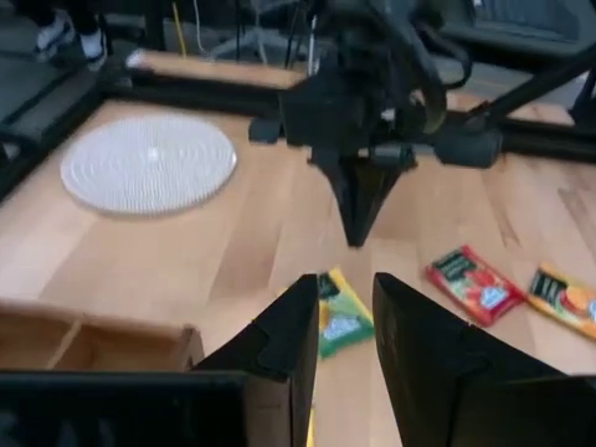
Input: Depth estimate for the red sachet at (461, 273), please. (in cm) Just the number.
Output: 38.6
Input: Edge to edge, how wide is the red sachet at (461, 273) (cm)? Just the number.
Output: 7.5
